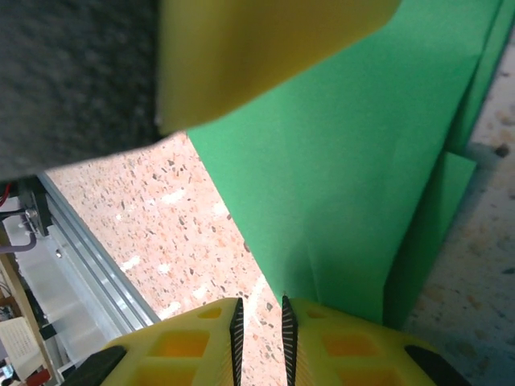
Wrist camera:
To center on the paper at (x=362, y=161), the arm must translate right.
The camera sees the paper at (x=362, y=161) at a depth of 6.6 cm.
